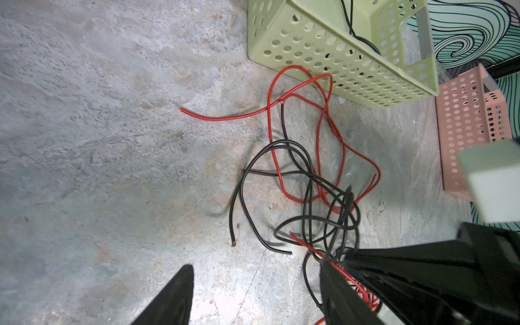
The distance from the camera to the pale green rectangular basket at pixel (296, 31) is 17 cm.
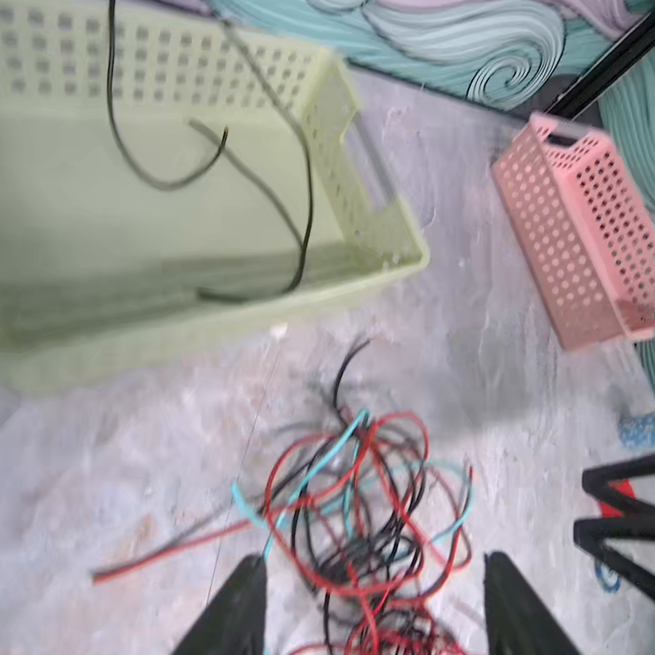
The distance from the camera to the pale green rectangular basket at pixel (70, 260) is 28 cm.
